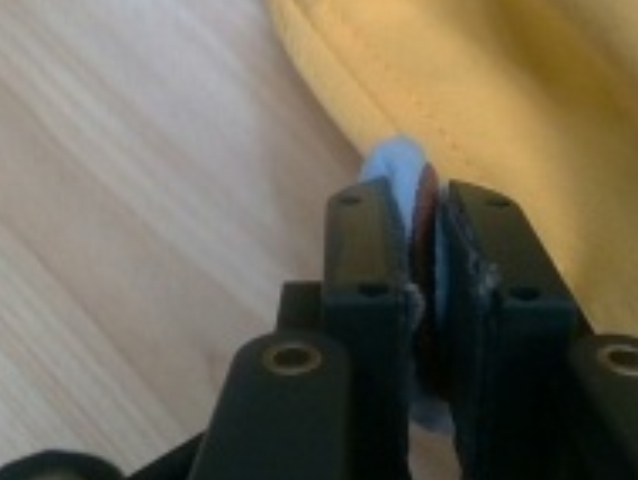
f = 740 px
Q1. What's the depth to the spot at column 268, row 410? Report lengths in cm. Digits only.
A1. 6.6

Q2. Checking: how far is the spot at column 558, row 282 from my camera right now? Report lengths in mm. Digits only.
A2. 79

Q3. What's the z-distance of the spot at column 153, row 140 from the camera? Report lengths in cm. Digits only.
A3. 16.3

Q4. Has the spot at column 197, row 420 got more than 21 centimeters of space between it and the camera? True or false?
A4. false

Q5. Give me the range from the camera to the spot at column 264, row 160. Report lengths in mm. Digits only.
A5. 166

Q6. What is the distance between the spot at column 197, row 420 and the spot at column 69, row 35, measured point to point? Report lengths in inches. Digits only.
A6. 3.7

